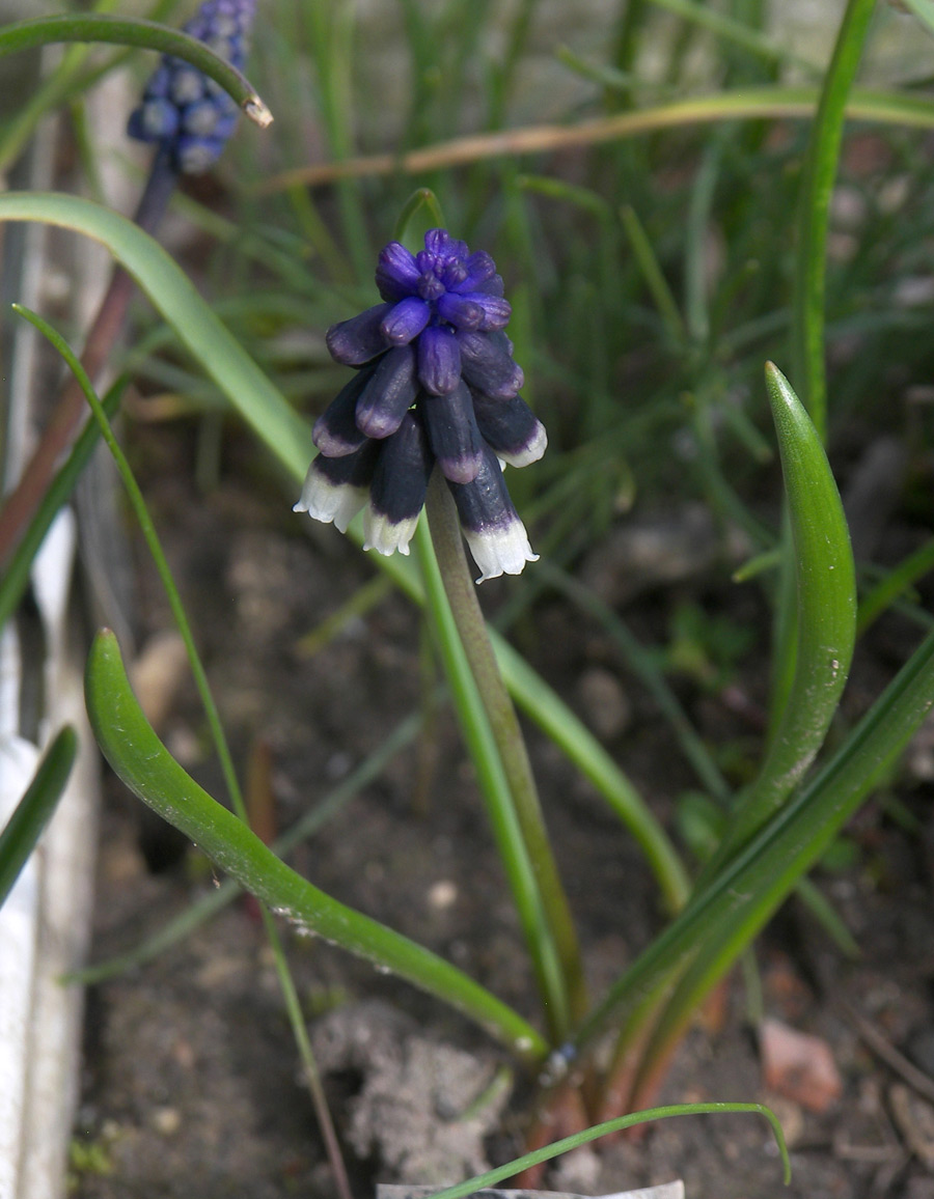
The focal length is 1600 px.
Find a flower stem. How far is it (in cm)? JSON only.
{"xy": [502, 732], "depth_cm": 14.8}
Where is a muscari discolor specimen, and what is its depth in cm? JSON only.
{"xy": [427, 407], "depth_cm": 12.5}
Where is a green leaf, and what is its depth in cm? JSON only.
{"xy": [812, 614], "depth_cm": 12.8}
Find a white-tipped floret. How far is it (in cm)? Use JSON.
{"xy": [500, 550], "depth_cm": 13.0}
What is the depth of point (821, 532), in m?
0.123
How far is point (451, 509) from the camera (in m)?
0.133
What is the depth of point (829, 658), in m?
0.130
